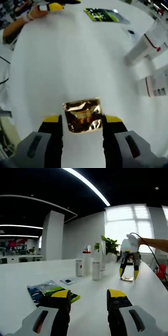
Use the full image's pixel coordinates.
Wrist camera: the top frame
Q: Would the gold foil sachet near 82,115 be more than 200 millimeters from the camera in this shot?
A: No
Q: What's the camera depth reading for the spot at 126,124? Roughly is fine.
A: Approx. 120 millimeters
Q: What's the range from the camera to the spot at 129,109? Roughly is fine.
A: Approx. 125 millimeters
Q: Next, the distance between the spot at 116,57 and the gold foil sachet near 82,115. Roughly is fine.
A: Approx. 135 millimeters
